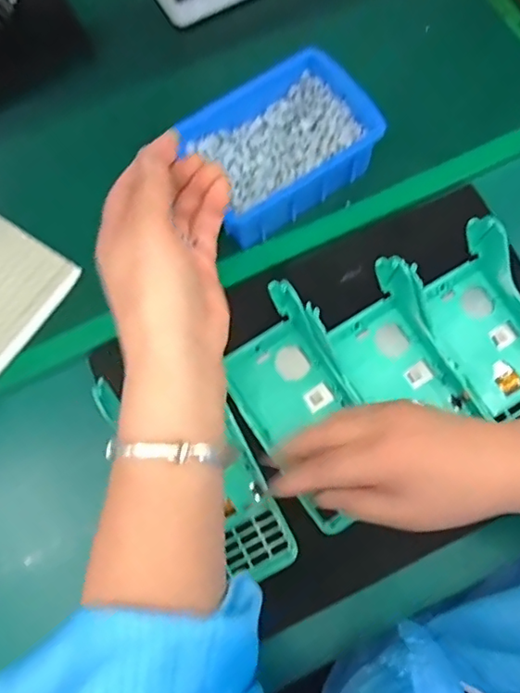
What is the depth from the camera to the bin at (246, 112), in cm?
44.1
